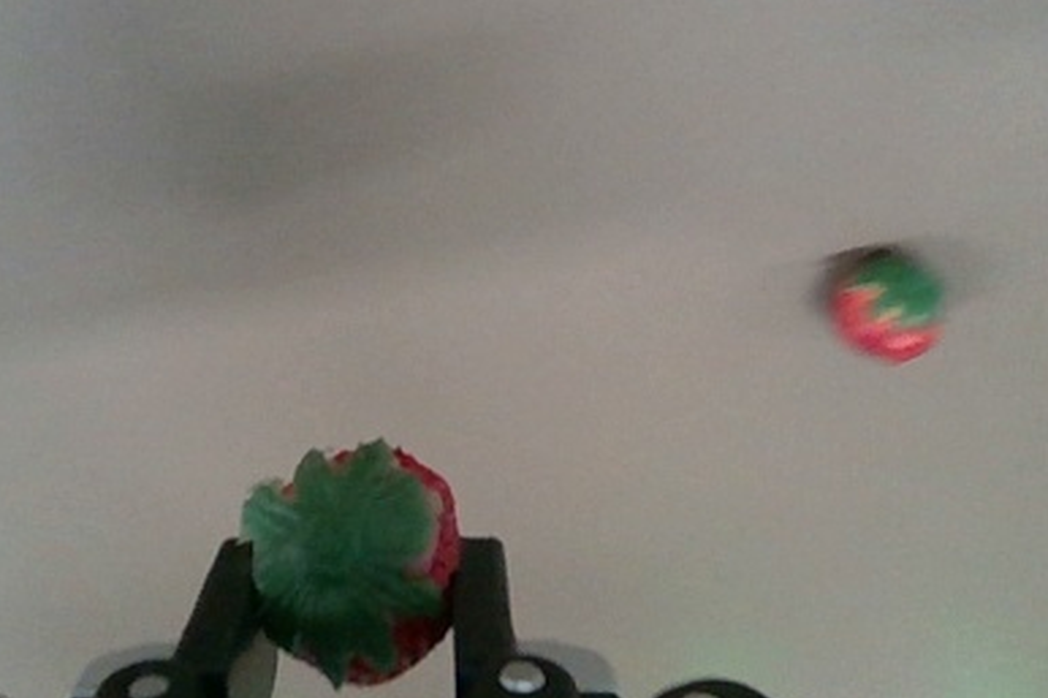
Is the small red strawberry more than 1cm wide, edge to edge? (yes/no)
Yes

